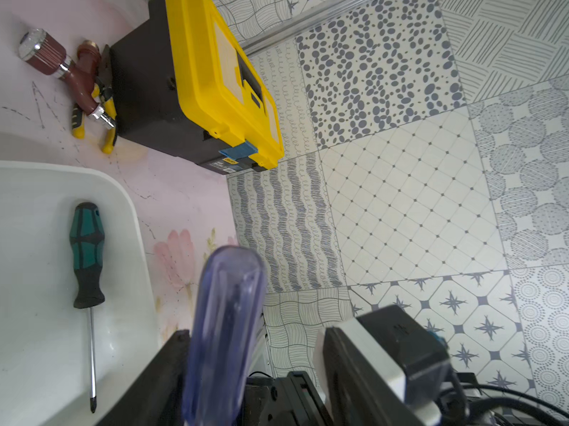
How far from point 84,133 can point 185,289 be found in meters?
0.280

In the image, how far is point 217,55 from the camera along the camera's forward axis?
0.999 feet

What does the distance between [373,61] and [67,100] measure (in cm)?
67.6

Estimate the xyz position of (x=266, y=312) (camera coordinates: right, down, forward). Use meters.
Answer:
(-0.062, 0.290, 0.747)

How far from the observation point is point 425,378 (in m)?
0.101

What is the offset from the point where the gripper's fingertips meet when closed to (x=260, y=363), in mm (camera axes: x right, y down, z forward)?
(-59, 340, 566)

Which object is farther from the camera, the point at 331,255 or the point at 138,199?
the point at 331,255

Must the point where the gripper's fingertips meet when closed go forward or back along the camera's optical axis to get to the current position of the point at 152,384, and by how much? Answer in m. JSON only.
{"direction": "back", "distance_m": 0.034}

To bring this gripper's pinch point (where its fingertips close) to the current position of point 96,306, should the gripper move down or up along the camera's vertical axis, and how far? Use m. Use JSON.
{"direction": "down", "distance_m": 0.056}

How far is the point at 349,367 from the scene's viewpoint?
7.3 centimetres

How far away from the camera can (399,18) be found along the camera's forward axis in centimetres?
63.5

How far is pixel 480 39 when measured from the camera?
0.592 metres

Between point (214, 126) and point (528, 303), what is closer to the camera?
point (214, 126)

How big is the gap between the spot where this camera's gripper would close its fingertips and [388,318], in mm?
66

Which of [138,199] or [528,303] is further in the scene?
[528,303]

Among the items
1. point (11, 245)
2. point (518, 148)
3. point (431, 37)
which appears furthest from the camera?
point (431, 37)

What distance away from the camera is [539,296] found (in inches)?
22.94

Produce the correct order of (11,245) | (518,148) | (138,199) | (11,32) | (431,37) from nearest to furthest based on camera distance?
(11,245), (11,32), (138,199), (518,148), (431,37)

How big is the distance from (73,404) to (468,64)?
0.895 metres

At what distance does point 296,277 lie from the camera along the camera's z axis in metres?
0.718

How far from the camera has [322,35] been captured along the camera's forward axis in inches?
26.93

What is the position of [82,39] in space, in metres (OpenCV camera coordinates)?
(-0.289, -0.233, 0.304)

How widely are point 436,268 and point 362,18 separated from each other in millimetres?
635

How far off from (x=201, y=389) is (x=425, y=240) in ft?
2.190

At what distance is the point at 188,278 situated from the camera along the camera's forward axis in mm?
439

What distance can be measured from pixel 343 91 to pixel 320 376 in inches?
27.48

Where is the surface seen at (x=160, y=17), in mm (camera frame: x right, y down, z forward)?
(-167, -245, 297)
